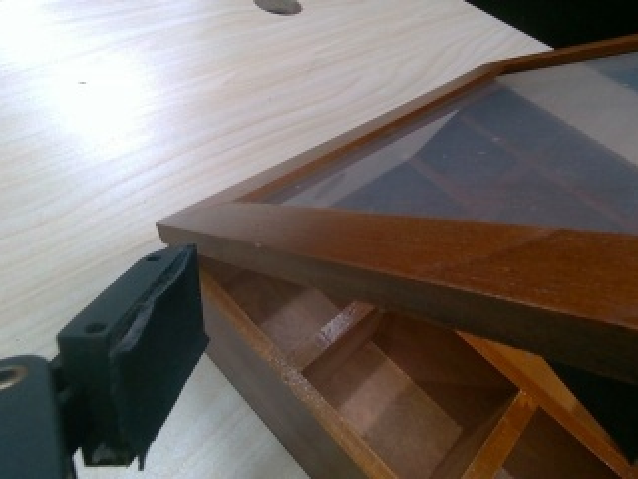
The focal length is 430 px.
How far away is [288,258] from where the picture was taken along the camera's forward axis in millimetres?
102

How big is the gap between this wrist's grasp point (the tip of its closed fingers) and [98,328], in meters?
0.065

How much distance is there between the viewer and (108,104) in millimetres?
292

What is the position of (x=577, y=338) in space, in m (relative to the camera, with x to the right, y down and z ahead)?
(0.033, 0.013, 0.055)

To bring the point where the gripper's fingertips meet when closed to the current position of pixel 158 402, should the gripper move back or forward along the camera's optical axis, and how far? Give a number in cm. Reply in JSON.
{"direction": "back", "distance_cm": 3.8}

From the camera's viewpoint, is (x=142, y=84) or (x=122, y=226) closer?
(x=122, y=226)

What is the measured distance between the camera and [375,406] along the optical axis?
0.191m

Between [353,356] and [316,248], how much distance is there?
0.120 metres

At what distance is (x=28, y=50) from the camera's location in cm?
31.4

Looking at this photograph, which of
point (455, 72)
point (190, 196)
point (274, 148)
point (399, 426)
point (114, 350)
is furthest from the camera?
point (455, 72)

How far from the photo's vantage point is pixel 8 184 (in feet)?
0.771

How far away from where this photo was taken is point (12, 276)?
202 mm

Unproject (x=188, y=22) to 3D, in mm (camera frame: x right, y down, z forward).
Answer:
(-115, -191, 382)

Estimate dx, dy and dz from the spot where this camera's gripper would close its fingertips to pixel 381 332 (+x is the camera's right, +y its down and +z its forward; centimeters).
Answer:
(1.9, 3.6, 9.0)

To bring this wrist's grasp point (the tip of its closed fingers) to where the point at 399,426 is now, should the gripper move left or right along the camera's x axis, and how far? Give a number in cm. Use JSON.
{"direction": "right", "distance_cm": 2.4}

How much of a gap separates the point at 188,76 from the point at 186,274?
285mm

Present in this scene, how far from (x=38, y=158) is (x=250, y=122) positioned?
13.2 cm

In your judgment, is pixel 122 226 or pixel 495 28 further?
pixel 495 28

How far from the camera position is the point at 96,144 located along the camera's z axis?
0.267 metres

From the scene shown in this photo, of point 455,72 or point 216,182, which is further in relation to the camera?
point 455,72

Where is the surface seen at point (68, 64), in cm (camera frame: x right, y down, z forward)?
(-18.1, -12.6, 31.2)

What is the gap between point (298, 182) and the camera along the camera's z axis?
0.197 m

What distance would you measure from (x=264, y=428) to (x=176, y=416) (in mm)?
36

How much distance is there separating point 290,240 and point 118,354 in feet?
0.165

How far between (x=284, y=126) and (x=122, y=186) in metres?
0.119

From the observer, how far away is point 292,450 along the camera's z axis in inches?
6.65

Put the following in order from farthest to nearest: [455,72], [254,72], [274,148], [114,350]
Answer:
[455,72], [254,72], [274,148], [114,350]
